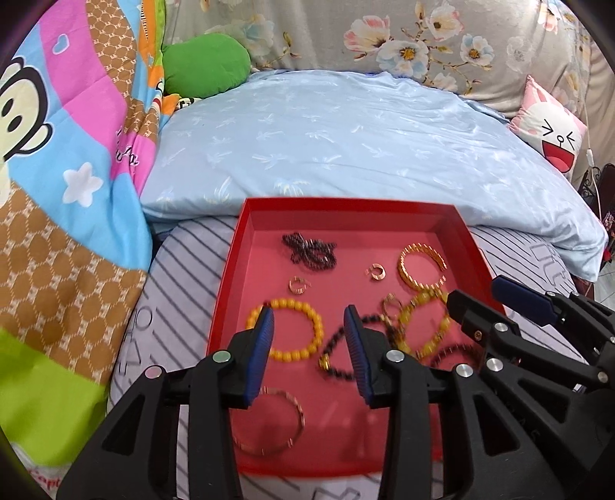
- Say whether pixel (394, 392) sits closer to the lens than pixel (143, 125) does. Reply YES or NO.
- YES
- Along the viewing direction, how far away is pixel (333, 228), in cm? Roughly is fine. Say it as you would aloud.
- twenty-seven centimetres
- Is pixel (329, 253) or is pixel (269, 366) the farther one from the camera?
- pixel (329, 253)
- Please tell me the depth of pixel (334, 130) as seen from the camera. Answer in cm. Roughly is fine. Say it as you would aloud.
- thirty-eight centimetres
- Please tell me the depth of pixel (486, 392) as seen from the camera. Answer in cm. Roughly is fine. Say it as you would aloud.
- five centimetres
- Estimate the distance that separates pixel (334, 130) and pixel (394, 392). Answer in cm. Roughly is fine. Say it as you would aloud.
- forty-one centimetres
